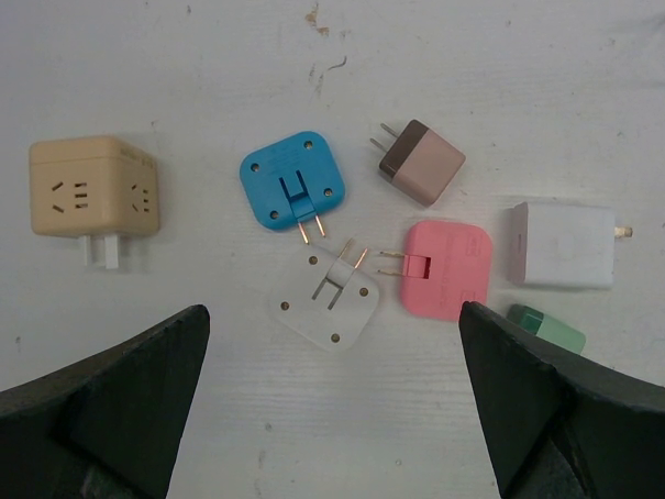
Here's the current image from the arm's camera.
Query: Is the closest approach of the TCP's axis to the blue plug at (x=291, y=179) within 3 cm? (yes/no)
Result: no
Query: how far do the fingers have to go forward to get to the blue plug at (x=291, y=179)
Use centimeters.
Result: 14.3 cm more.
Query: How far forward along the gripper's axis does the beige socket block at (x=93, y=186) sit relative to the gripper's fingertips (centimeters)?
Result: Close to 11.2 cm.
Query: Should you shift left or right to be lined up with the beige socket block at (x=93, y=186)?
Result: Left, I think.
Query: In this image, is the white adapter at (x=563, y=243) less than 40 cm from the tips of the fingers? (yes/no)
Result: yes
